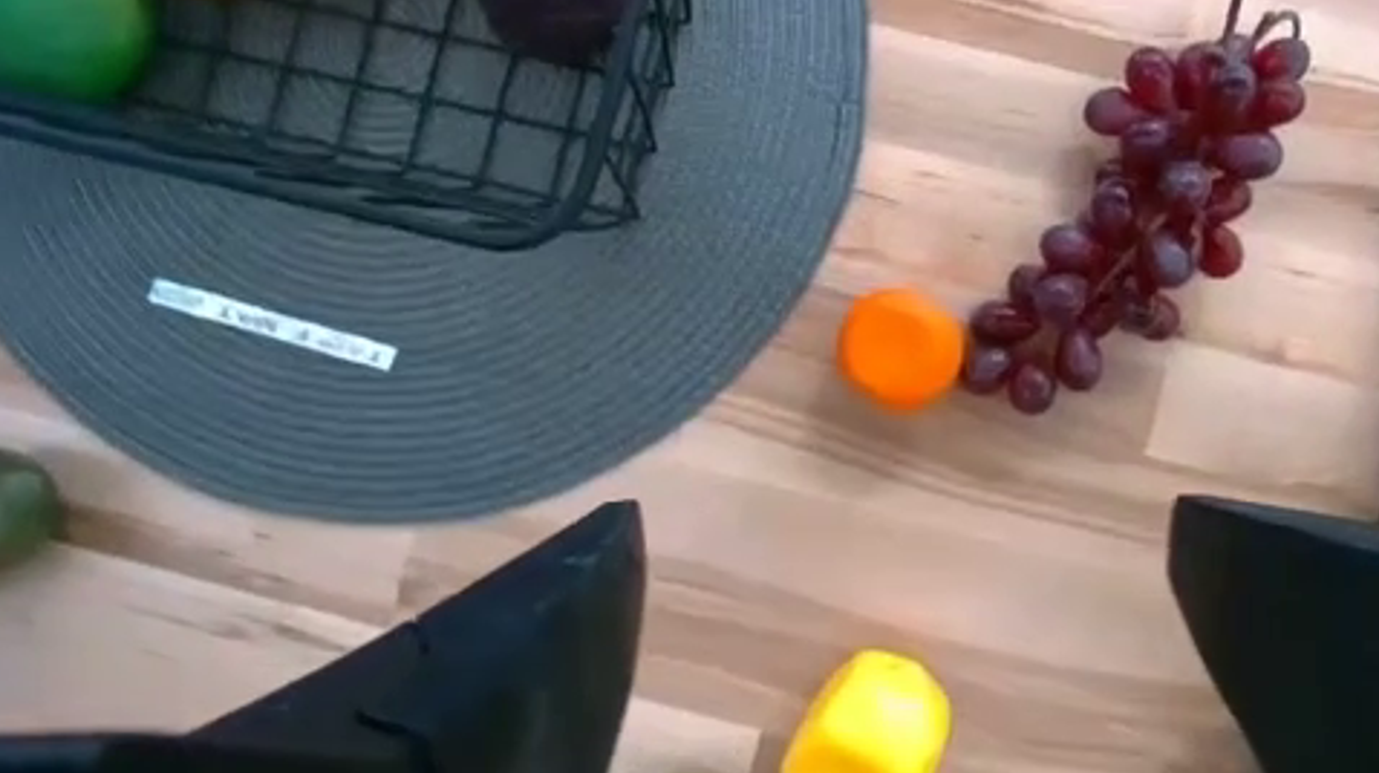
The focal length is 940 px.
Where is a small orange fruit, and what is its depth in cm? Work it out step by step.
Location: (898, 350)
Opposite edges: (838, 349), (965, 349)
Apparent size = 965 - 838 = 127 px
Real size ≈ 4.4 cm
Distance = focal length · real size / apparent size = 940 · 4.4 / 127 = 32.6 cm
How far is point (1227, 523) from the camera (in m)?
0.092
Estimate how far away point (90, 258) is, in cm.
35.7
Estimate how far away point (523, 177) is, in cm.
35.5
